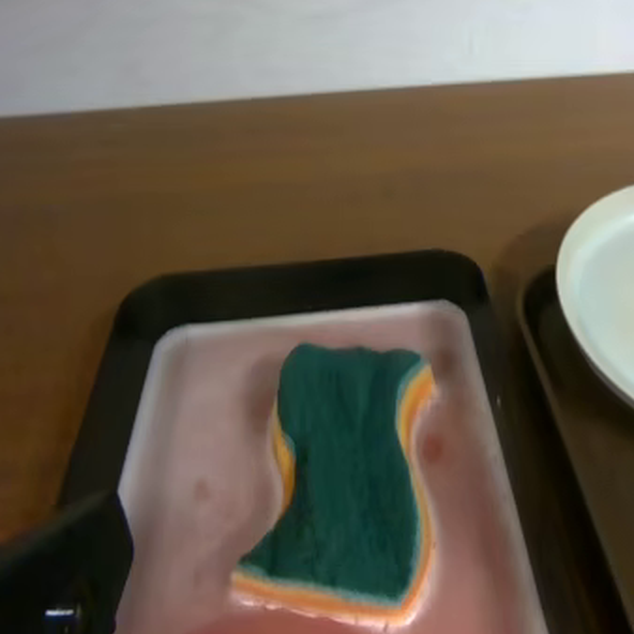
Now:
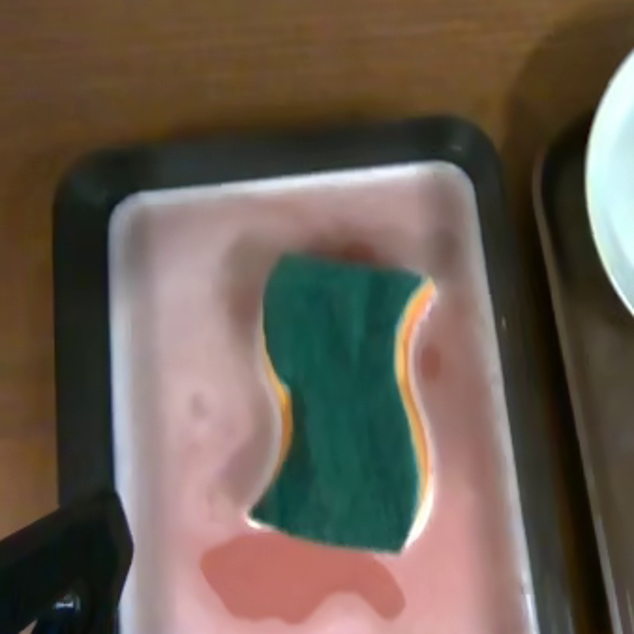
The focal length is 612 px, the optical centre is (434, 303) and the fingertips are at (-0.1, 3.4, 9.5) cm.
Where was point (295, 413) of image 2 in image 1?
[298, 468]
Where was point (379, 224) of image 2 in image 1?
[386, 345]
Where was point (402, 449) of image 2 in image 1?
[401, 497]
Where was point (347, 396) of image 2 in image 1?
[350, 453]
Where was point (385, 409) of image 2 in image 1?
[386, 464]
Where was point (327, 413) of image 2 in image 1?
[329, 464]
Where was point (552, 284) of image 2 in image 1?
[542, 380]
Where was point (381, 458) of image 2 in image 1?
[380, 509]
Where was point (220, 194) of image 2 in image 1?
[252, 326]
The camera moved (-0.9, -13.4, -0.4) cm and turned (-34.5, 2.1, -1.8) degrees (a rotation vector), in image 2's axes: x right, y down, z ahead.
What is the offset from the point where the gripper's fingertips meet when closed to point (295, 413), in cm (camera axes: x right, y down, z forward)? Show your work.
Same point in image 1: (298, 468)
Lens distortion: small
Corrected for the turn = (298, 468) rotated by (34.5, -2.1, 1.8) degrees = (271, 82)
Shift in y = 82 − 413 = -331 px
Pixels from centre = 82 − 303 = -221 px
Depth = (focal length × move down − pixels from centre × move ahead) ÷ shift = (612 × (-13.4) − (-221) × (-0.4)) ÷ (-331) = (-8200.8 − 88.4) ÷ (-331) = -8289.2 ÷ (-331) = 25.0 cm
Right of the camera = (x − centre x) × depth ÷ focal length = (295 − 434) × 25.0 ÷ 612 = -5.7 cm
Down from the camera = (y − centre y) × depth ÷ focal length = (413 − 303) × 25.0 ÷ 612 = 4.5 cm
From the fingertips = (right, down, depth) − fingertips = (-5.7, 4.5, 25.0) − (-0.1, 3.4, 9.5) = (-5.6, 1.1, 15.5) cm
Would closing now pinch that exact spot? no
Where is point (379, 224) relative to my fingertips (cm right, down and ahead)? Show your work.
Same point in image 1: (386, 345)
Lens distortion: small
Corrected for the turn = (386, 345) rotated by (34.5, -2.1, 1.8) degrees = (358, -62)
Shift in y = -62 − 224 = -286 px
Pixels from centre = -62 − 303 = -365 px
Depth = (focal length × move down − pixels from centre × move ahead) ÷ shift = (612 × (-13.4) − (-365) × (-0.4)) ÷ (-286) = (-8200.8 − 146) ÷ (-286) = -8346.8 ÷ (-286) = 29.2 cm
Right of the camera = (x − centre x) × depth ÷ focal length = (379 − 434) × 29.2 ÷ 612 = -2.6 cm
Down from the camera = (y − centre y) × depth ÷ focal length = (224 − 303) × 29.2 ÷ 612 = -3.8 cm
From the fingertips = (right, down, depth) − fingertips = (-2.6, -3.8, 29.2) − (-0.1, 3.4, 9.5) = (-2.5, -7.2, 19.7) cm
Would closing now pinch that exact spot? no
